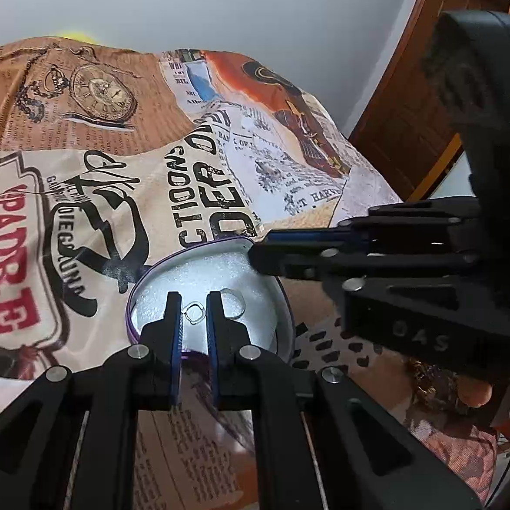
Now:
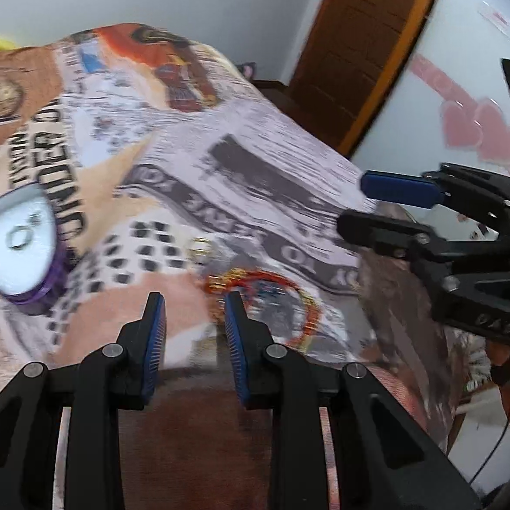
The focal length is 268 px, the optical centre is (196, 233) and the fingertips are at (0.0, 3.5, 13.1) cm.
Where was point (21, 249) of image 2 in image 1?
[235, 320]
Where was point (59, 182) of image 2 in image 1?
[239, 233]
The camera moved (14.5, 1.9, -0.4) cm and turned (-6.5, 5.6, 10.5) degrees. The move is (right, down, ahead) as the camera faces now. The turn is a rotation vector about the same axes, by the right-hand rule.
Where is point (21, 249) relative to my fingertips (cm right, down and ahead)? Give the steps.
Same point in image 1: (235, 320)
Lens distortion: too large to triangulate
Depth ≈ 16.7 cm
Right of the camera ≈ -12.9 cm
Down from the camera ≈ 1.2 cm
From the fingertips = (right, down, depth) - fingertips = (-12.9, 1.2, 16.7) - (0.0, 3.5, 13.1) = (-12.9, -2.3, 3.6) cm
Would closing now pinch that exact spot? no
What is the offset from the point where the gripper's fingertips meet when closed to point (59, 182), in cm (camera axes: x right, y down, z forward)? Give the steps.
Same point in image 1: (239, 233)
Lens distortion: too large to triangulate
Depth ≈ 23.3 cm
Right of the camera ≈ -13.4 cm
Down from the camera ≈ -5.0 cm
From the fingertips = (right, down, depth) - fingertips = (-13.4, -5.0, 23.3) - (0.0, 3.5, 13.1) = (-13.4, -8.5, 10.2) cm
Would closing now pinch that exact spot? no
